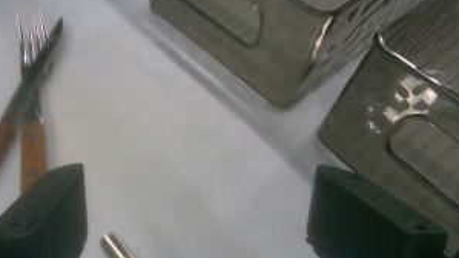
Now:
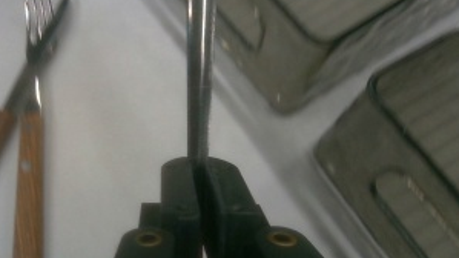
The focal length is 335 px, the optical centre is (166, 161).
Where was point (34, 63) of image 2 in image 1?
[31, 79]
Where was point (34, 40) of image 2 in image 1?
[28, 62]
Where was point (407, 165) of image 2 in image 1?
[425, 105]
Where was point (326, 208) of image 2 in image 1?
hidden
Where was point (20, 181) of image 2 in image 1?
[24, 189]
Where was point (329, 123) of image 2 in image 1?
[325, 113]
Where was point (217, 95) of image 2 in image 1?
[217, 98]
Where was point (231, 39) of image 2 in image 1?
[225, 44]
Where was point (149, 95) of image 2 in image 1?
[151, 102]
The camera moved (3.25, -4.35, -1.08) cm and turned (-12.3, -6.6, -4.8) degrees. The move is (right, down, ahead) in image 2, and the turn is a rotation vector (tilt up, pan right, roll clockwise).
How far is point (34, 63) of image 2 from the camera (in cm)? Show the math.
Same point in image 1: (31, 79)
Lens distortion: small
With the camera's turn undone = (31, 79) rotated by (12.3, 6.6, 4.8) degrees = (76, -8)
Shift in y = -8 − 63 = -71 px
Pixels from centre = -8 − 161 = -169 px
Depth = (focal length × move down − pixels from centre × move ahead) ÷ shift = (335 × (-4.35) − (-169) × (-1.08)) ÷ (-71) = (-1457.25 − 182.52) ÷ (-71) = -1639.77 ÷ (-71) = 23.1 cm
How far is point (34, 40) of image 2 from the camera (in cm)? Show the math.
Same point in image 1: (28, 62)
Lens distortion: small
With the camera's turn undone = (28, 62) rotated by (12.3, 6.6, 4.8) degrees = (73, -28)
Shift in y = -28 − 40 = -68 px
Pixels from centre = -28 − 161 = -189 px
Depth = (focal length × move down − pixels from centre × move ahead) ÷ shift = (335 × (-4.35) − (-189) × (-1.08)) ÷ (-68) = (-1457.25 − 204.12) ÷ (-68) = -1661.37 ÷ (-68) = 24.4 cm
